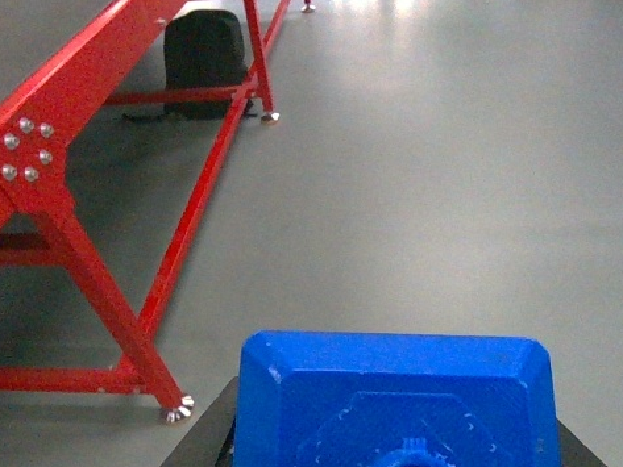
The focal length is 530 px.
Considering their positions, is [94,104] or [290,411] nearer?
[290,411]

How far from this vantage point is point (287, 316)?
146.3 centimetres

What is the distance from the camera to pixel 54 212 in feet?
2.607

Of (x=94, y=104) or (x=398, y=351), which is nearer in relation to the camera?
(x=398, y=351)

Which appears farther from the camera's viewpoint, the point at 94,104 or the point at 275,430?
the point at 94,104

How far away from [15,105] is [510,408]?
2.643 feet

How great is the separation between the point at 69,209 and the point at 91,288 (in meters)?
0.164

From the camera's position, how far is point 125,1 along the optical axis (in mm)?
1049

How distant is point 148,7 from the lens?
1140 mm

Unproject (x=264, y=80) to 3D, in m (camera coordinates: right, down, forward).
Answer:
(-0.192, -0.622, 2.216)

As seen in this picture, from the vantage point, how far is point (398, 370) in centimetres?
6.6

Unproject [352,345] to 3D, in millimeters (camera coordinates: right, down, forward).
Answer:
(6, 15, 72)

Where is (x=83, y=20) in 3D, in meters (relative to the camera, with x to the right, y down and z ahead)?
(-0.390, -0.366, 0.950)

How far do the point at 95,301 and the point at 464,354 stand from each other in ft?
3.181

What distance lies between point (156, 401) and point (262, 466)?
53.05 inches

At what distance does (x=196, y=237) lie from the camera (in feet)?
5.827

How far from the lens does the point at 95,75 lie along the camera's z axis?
3.063 ft

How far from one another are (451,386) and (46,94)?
85.7 centimetres

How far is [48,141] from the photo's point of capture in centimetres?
78.6

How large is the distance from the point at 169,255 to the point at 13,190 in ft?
2.553

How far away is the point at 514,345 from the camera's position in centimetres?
7.2
